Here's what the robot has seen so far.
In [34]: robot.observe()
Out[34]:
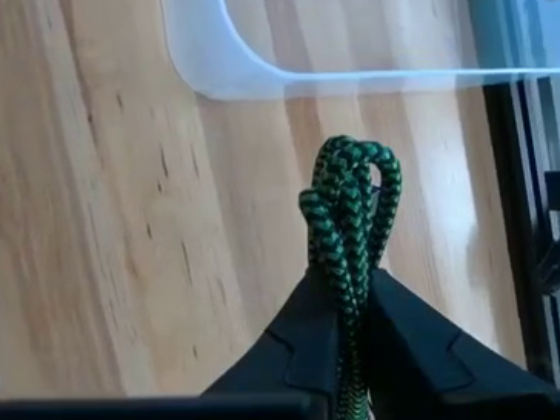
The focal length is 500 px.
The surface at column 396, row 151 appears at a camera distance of twenty-eight centimetres.
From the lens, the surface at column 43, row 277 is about twenty centimetres away.
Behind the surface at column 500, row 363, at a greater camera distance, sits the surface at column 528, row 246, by twenty-five centimetres.
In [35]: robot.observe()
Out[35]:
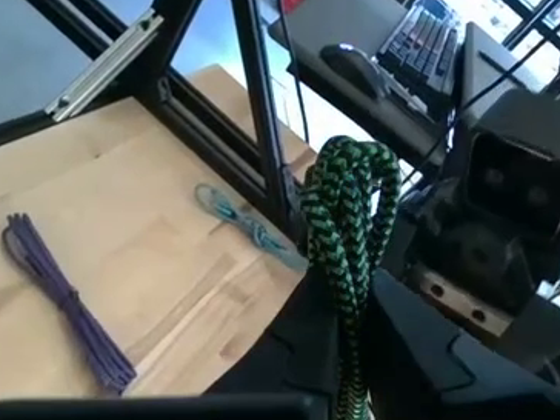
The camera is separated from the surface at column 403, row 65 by eighty-nine centimetres.
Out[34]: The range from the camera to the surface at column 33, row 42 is twenty centimetres.
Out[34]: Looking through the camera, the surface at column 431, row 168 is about twenty-nine centimetres away.
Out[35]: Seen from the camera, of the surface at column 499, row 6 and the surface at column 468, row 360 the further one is the surface at column 499, row 6.
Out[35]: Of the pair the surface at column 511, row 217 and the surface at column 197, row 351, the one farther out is the surface at column 197, row 351.
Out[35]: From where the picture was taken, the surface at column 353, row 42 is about ninety centimetres away.
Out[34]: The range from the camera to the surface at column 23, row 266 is twenty centimetres.
